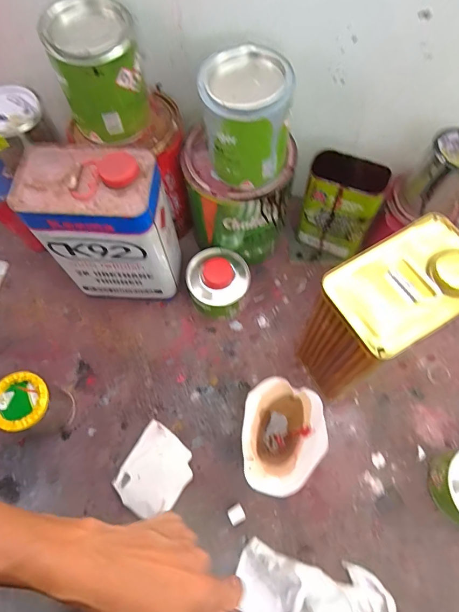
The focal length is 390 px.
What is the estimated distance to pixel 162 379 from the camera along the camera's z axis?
0.629 metres

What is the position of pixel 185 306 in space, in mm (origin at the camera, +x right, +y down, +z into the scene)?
(-75, 0, 673)

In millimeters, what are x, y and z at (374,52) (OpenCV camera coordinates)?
(184, -322, 501)

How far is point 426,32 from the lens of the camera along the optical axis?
1.549ft

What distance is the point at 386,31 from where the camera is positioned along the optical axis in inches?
18.68

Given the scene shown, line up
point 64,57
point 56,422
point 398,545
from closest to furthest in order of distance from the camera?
point 64,57
point 398,545
point 56,422

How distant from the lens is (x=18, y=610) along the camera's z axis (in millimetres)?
517

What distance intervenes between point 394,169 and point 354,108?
12.5 centimetres

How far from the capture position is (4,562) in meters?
0.268

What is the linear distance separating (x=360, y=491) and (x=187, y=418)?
269 mm

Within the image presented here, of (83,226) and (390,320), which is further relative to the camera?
(83,226)

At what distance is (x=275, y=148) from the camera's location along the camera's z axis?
0.492 m

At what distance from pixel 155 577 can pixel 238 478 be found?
0.910 feet

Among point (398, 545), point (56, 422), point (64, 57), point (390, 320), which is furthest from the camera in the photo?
point (56, 422)

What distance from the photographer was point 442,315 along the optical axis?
400 mm

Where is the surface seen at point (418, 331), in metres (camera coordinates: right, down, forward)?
(0.190, 0.026, 0.395)

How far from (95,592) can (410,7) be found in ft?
2.122

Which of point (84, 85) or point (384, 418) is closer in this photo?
point (84, 85)

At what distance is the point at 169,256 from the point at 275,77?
0.270 metres

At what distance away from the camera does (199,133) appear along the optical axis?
56.5 cm

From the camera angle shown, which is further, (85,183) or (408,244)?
(85,183)

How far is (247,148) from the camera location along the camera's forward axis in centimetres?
48.3

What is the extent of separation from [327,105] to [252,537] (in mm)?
621
